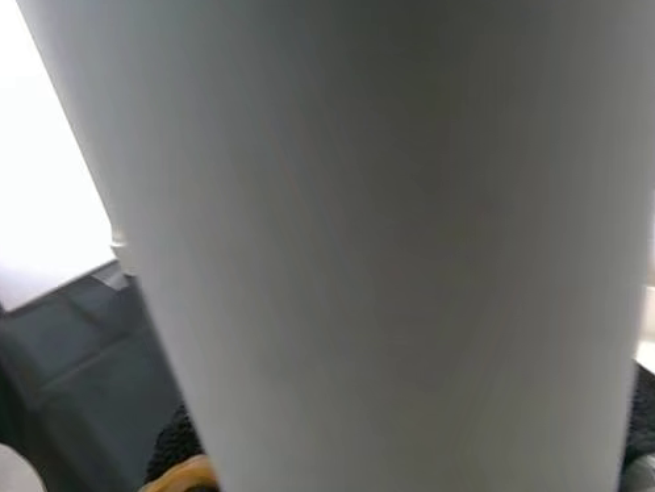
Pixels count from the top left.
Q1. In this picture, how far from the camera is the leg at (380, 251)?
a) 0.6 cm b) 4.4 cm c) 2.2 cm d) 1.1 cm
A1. b

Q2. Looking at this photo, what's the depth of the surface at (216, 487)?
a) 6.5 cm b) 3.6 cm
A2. a

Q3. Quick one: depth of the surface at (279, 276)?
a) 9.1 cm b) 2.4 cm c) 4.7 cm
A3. c

